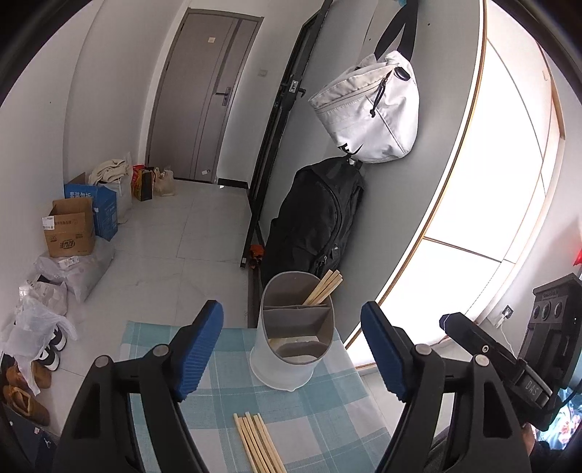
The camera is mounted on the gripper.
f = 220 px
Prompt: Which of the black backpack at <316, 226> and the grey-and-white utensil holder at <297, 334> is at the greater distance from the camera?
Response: The black backpack

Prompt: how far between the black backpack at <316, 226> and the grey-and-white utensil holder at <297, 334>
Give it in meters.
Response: 0.260m

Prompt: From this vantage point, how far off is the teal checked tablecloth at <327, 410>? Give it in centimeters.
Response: 30.4cm

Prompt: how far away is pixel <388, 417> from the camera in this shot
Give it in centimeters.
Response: 67.9cm

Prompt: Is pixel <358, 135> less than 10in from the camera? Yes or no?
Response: No

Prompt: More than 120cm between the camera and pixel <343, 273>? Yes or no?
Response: No

